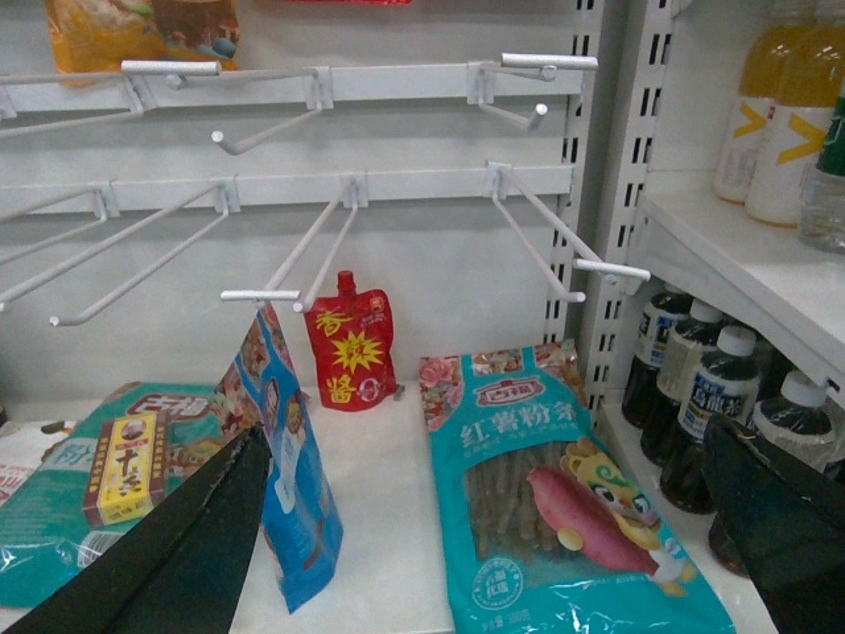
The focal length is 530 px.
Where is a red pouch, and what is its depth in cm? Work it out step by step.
Position in the image: (350, 324)
Endpoints: (312, 348), (392, 332)
Span in pixels = sqrt((392 - 312)^2 + (348 - 332)^2) = 82 px
True span: about 9.3 cm
Depth = focal length * true span / span in pixels = 530 * 9.3 / 82 = 60.1 cm
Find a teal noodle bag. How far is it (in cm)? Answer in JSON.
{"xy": [559, 547], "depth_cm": 42.0}
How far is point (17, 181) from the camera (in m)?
0.534
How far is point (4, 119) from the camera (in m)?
0.510
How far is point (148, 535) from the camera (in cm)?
7.1
